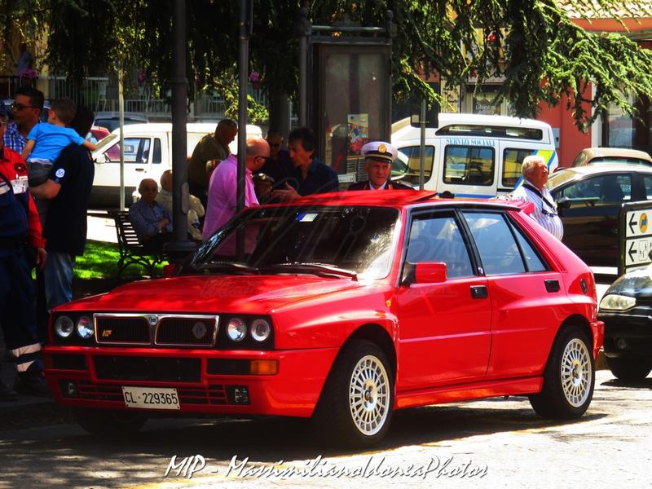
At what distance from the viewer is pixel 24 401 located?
977 cm

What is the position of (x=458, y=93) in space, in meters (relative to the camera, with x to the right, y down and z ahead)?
(1.73, -1.97, 19.62)

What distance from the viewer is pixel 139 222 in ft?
56.1

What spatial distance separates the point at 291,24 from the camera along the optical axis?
18.5m

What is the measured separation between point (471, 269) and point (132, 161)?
2410cm

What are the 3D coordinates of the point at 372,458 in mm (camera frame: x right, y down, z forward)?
(247, 1148, 8070)

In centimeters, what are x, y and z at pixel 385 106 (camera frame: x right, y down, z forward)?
(63, -147, 1600)

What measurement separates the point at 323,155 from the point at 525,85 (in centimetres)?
310

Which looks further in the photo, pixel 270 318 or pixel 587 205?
pixel 587 205

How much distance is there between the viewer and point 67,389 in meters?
8.52

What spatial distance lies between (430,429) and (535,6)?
363 inches

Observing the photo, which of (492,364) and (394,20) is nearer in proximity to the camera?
(492,364)

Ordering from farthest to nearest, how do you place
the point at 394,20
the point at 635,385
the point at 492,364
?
the point at 394,20 → the point at 635,385 → the point at 492,364

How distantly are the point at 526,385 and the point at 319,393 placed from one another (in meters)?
2.13

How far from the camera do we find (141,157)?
33031 mm

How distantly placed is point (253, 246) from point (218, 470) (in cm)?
221

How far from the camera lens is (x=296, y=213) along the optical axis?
962cm

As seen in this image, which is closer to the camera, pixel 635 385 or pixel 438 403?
pixel 438 403

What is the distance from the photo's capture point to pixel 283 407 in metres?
7.95

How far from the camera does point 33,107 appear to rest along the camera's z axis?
11102 mm

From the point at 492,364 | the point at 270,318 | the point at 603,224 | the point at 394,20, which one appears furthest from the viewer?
the point at 603,224

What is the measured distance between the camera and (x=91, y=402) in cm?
842

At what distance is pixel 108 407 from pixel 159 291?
2.39ft
